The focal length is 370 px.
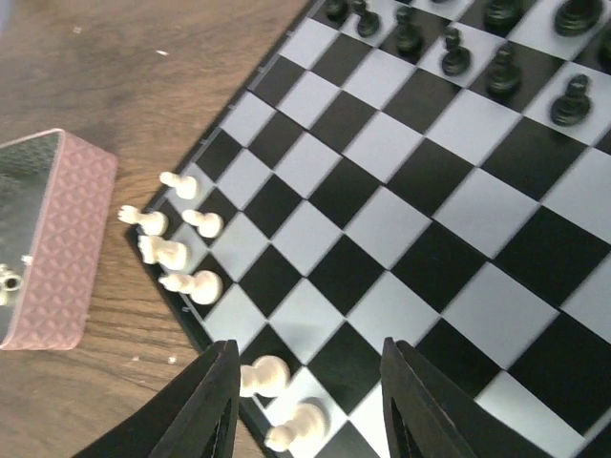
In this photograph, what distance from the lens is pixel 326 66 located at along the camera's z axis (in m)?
0.235

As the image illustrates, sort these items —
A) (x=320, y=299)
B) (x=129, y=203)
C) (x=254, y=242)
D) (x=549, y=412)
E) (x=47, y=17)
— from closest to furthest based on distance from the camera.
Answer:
1. (x=549, y=412)
2. (x=320, y=299)
3. (x=254, y=242)
4. (x=129, y=203)
5. (x=47, y=17)

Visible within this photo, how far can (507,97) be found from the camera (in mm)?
178

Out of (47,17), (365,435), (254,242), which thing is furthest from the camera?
(47,17)

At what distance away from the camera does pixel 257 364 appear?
18.6 cm

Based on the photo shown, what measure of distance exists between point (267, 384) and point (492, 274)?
11.3 cm

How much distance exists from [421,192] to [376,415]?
10.6 cm

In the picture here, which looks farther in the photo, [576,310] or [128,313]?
[128,313]

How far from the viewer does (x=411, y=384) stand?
0.070m

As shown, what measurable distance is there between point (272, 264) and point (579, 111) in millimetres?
162

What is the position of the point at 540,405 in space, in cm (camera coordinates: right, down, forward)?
(9.0, 6.8, 14.0)

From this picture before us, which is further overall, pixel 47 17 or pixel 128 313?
pixel 47 17

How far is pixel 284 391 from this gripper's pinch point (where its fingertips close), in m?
0.103

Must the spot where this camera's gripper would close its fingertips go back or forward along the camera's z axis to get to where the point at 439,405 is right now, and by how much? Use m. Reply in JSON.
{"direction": "back", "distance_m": 0.035}

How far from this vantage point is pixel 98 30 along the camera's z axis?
0.423 metres

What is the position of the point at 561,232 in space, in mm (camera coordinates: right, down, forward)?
(107, 1, 153)

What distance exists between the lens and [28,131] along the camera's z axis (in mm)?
429

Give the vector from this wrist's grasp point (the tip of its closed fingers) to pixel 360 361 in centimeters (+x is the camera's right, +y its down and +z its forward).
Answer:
(2.5, 2.8, 7.9)

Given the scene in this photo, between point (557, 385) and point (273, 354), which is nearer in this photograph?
point (557, 385)

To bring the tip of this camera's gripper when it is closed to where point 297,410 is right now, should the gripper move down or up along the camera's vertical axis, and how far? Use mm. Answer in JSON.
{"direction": "down", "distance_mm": 52}

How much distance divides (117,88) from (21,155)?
10.9cm

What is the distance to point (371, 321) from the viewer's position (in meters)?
0.177

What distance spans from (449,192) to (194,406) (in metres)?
0.153

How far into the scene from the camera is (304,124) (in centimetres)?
22.9

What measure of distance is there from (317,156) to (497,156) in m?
0.094

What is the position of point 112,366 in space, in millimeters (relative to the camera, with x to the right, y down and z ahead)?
(-138, 100, 267)

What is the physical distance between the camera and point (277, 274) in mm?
207
